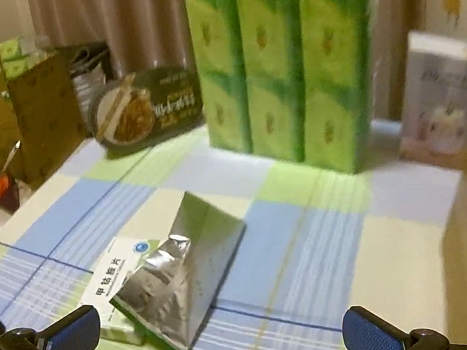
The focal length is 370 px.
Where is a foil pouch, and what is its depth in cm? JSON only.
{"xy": [168, 294], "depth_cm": 32.8}
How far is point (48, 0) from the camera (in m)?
1.474
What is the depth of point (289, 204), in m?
0.471
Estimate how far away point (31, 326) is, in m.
0.358
